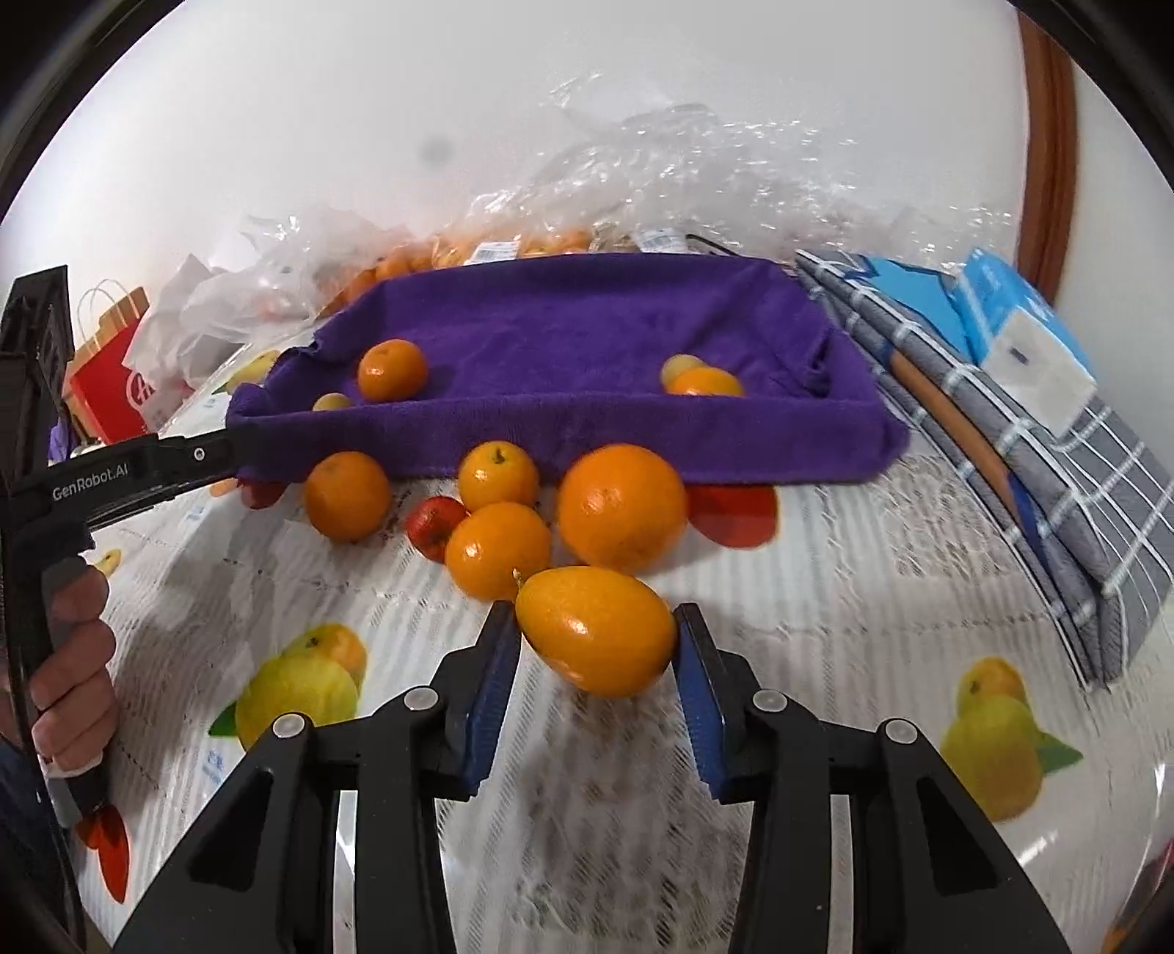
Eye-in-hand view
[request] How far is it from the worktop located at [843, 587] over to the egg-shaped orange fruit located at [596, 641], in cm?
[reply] About 10 cm.
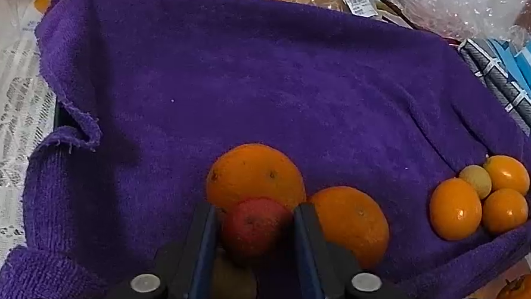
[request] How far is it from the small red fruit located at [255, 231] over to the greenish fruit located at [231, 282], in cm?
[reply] About 2 cm.
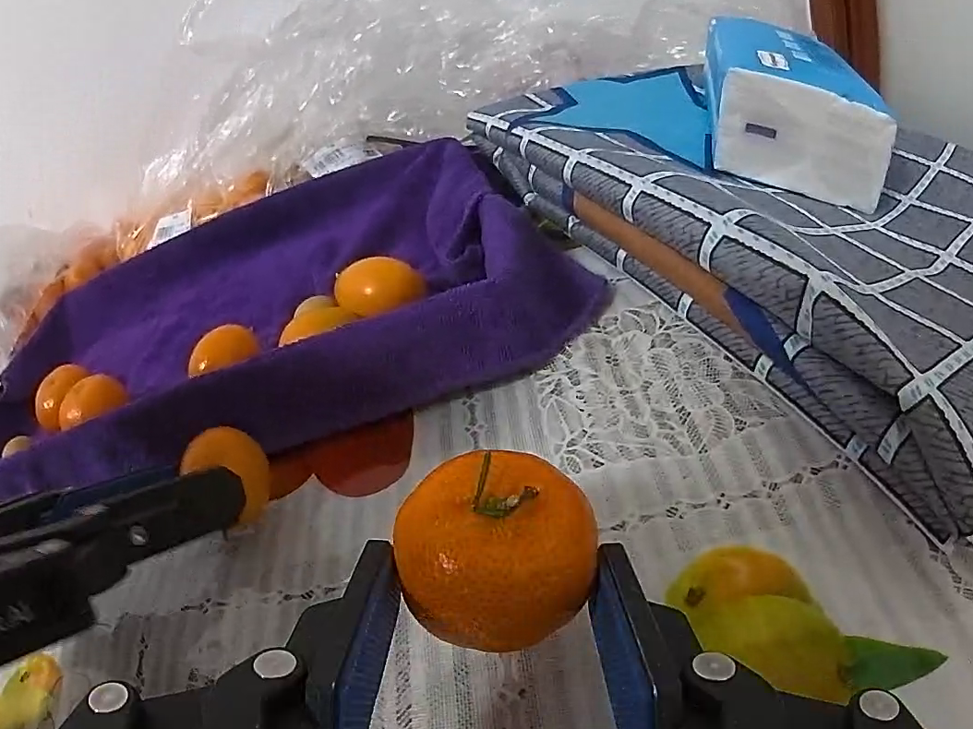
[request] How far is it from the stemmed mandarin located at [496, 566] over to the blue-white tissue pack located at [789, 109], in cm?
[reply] About 23 cm.
